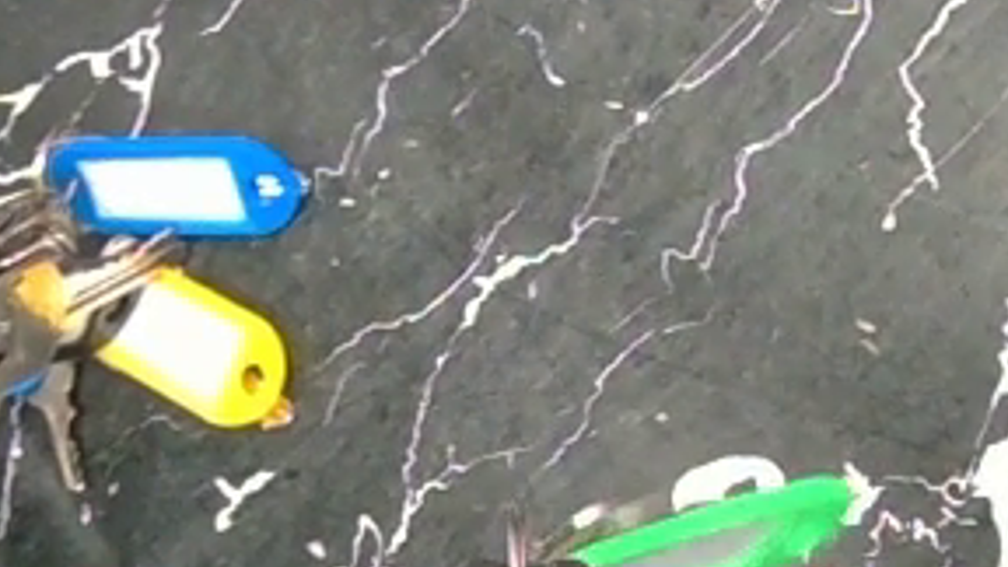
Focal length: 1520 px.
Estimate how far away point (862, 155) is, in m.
0.255
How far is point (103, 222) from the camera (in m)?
0.285
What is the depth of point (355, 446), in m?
0.287
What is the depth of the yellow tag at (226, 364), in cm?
29.2
